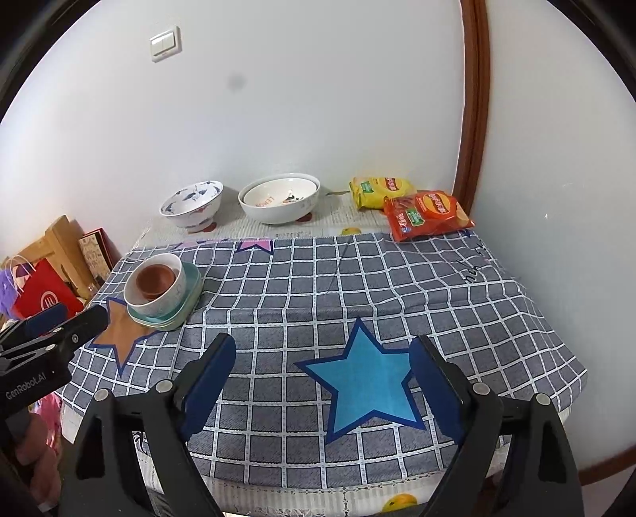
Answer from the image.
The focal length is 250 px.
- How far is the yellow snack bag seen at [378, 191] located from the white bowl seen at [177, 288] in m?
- About 0.471 m.
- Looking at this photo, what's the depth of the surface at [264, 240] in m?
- Somewhere near 0.491 m.
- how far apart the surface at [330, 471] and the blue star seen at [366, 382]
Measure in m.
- roughly 0.120 m
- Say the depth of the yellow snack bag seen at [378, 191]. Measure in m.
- Roughly 0.551 m.
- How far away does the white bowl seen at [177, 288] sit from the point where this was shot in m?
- Roughly 0.332 m.
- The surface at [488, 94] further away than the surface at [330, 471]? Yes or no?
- yes
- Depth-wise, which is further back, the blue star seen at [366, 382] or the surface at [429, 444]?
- The blue star seen at [366, 382] lies farther out.
